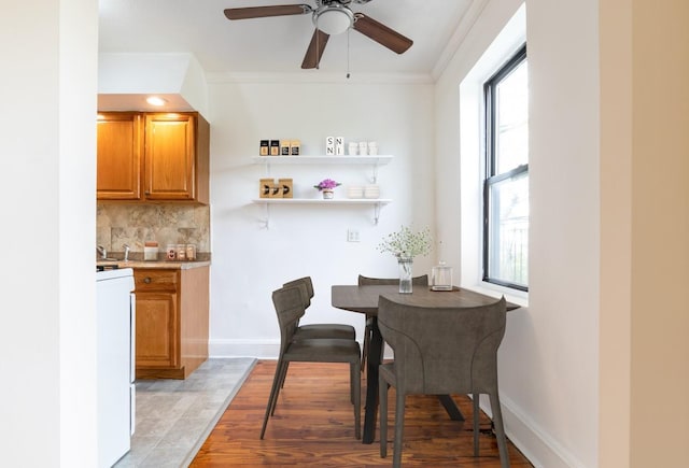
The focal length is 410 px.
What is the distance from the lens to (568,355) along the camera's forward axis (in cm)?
174

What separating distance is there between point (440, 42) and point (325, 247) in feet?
6.81

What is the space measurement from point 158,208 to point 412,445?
313cm

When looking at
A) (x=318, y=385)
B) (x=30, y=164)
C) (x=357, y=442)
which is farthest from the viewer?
(x=318, y=385)

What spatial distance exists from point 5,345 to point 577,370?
198 cm

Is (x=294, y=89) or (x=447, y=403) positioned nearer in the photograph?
(x=447, y=403)

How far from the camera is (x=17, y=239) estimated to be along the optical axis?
3.79ft

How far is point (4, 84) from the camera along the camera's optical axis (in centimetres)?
115

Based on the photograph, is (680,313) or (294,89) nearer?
(680,313)

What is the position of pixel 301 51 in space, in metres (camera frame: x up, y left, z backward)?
(1.57, 0.36, -3.53)

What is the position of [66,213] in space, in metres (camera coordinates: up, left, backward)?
(0.06, 0.81, -1.20)

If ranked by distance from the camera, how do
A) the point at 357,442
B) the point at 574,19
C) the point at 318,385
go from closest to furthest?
1. the point at 574,19
2. the point at 357,442
3. the point at 318,385

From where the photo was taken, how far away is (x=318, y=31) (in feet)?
8.68

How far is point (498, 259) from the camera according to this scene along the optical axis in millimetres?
3037

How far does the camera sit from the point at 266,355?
3.99m

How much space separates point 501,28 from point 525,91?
0.41 m

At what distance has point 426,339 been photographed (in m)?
1.71

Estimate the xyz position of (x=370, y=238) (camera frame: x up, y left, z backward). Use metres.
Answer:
(-0.04, -0.26, -4.05)

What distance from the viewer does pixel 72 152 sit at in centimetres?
122

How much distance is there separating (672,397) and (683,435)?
2.1 inches

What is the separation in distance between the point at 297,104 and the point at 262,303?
6.51ft

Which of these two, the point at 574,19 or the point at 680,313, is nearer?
the point at 680,313

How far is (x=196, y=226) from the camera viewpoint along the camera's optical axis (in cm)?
402
